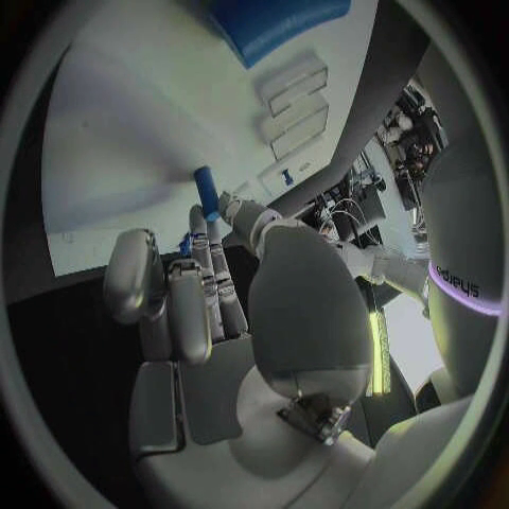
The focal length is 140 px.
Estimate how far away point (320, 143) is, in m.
0.19
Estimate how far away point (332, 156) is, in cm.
26.6
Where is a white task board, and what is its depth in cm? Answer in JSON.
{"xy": [140, 145], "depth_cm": 7.0}
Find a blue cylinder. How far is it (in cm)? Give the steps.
Location: (206, 186)
Edges: (201, 168), (214, 219)
Size in pixels = √((214 - 201)² + (219 - 168)²) = 53 px
Physical size ≈ 4.1 cm
Depth = focal length · physical size / size in pixels = 140 · 4.1 / 53 = 10.8 cm
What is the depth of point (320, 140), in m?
0.18
